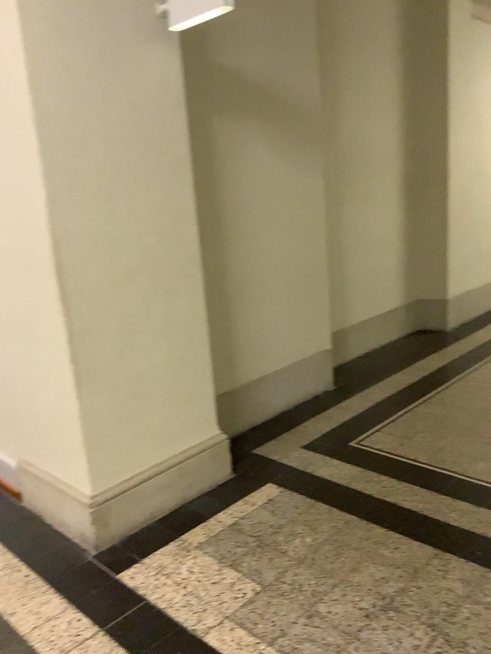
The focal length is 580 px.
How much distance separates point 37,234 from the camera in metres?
2.28

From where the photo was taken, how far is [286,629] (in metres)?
1.98

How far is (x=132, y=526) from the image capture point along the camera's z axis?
8.65 ft

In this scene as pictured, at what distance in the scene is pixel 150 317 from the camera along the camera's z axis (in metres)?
2.64

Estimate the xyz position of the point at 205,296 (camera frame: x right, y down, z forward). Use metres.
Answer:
(-0.23, -0.18, 3.32)

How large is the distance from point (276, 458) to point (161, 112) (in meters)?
1.90

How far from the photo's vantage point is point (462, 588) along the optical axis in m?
2.11

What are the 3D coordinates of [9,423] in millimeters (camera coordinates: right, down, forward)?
(-1216, 501, 2972)

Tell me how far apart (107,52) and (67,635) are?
2.22 meters

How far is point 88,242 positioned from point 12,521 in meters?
1.45

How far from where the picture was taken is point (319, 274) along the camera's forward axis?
3.99 m

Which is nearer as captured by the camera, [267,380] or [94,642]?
[94,642]

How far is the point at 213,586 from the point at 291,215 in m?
2.36

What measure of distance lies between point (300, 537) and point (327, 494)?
37 cm

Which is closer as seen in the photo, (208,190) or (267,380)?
(208,190)

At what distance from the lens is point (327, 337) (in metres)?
4.27

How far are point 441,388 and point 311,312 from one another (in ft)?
3.56

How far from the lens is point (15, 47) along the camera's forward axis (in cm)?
210

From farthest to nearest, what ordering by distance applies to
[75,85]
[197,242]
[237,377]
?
[237,377] → [197,242] → [75,85]

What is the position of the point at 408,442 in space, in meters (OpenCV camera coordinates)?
(0.93, 0.66, 3.28)

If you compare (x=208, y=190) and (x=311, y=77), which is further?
(x=311, y=77)

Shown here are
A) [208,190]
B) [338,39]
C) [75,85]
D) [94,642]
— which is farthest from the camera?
[338,39]

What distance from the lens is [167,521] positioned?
268 cm
